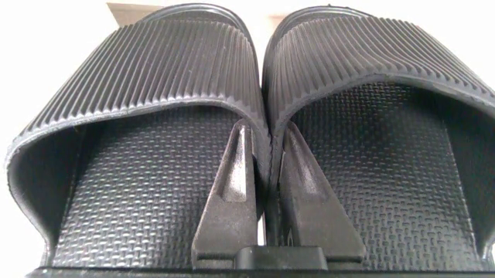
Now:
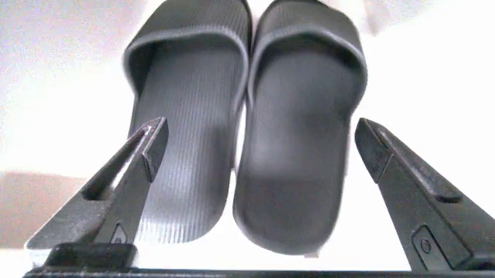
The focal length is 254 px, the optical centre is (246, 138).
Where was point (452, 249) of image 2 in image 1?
on the gripper
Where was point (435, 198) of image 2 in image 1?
on the gripper
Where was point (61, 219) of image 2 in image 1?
on the gripper
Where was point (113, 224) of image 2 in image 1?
on the gripper
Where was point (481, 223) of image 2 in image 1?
on the gripper
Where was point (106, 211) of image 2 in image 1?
on the gripper
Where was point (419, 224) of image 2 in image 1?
on the gripper
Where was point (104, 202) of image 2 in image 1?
on the gripper
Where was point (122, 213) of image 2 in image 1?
on the gripper
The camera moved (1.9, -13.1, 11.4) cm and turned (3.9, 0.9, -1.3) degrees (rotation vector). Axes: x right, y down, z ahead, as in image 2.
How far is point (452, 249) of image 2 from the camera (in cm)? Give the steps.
In image 1: it moves with the camera, so can't triangulate
Depth ≈ 6.8 cm
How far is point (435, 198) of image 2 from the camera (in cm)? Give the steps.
In image 1: it moves with the camera, so can't triangulate
Depth ≈ 7.8 cm
